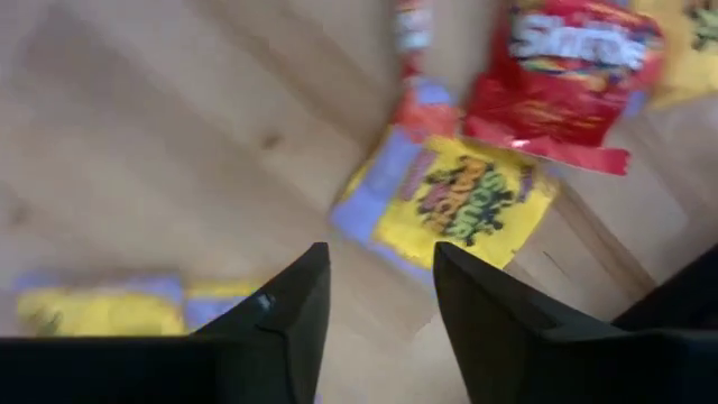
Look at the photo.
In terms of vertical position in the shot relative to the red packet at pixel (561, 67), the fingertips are further down.
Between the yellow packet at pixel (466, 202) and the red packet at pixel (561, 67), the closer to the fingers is the yellow packet.
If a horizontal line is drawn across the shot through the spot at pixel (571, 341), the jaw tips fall above it.
